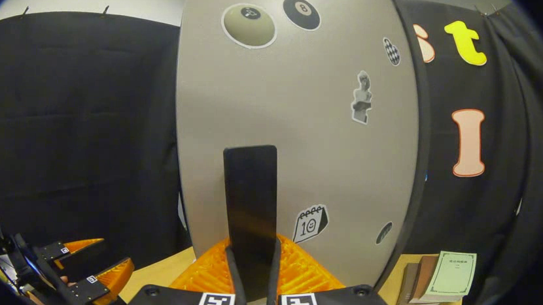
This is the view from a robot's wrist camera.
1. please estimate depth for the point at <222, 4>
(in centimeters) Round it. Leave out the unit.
11
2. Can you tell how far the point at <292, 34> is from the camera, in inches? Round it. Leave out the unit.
5
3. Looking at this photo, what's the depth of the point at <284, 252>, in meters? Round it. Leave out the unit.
0.11
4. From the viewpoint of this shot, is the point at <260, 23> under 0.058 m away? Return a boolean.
false
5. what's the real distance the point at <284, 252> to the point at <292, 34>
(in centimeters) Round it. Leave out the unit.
17
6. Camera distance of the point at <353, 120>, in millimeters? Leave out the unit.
178
